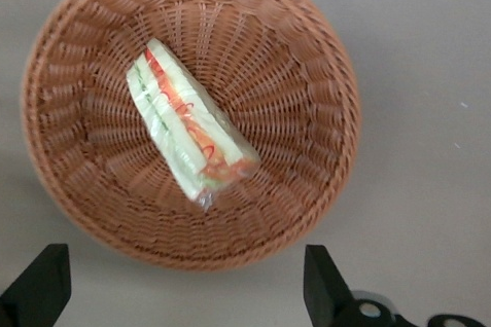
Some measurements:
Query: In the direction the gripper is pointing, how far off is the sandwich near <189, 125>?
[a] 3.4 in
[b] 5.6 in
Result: b
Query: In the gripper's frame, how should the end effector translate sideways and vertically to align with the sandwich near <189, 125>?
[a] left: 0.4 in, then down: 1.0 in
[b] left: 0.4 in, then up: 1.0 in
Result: b
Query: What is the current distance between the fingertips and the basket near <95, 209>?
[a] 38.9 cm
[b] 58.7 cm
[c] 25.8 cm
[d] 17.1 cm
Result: c
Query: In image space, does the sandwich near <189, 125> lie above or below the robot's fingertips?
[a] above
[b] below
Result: a
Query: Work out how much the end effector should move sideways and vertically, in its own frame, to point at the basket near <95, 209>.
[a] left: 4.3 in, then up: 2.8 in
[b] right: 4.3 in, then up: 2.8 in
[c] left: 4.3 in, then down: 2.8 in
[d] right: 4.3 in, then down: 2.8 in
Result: c
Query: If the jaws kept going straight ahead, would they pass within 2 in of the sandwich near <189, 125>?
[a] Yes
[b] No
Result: a
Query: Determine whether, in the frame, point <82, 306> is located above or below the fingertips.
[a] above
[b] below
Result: b
